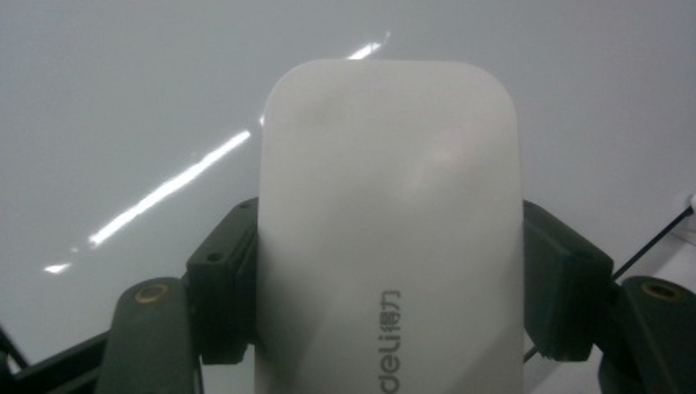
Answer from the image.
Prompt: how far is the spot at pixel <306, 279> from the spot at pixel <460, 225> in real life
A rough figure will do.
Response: 4 cm

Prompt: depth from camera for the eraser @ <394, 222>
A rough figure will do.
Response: 8 cm

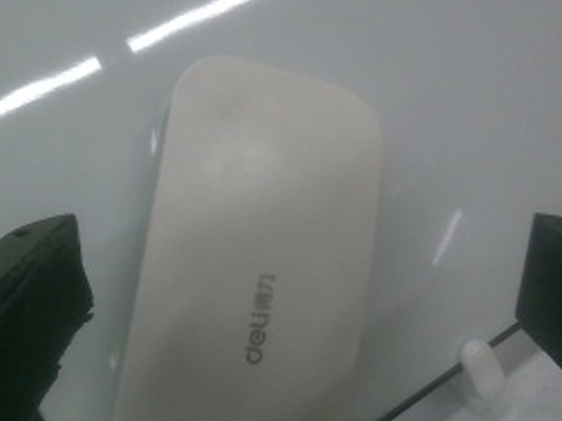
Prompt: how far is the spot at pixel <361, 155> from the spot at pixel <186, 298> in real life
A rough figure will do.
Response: 7 cm

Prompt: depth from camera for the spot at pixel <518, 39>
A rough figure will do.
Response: 19 cm

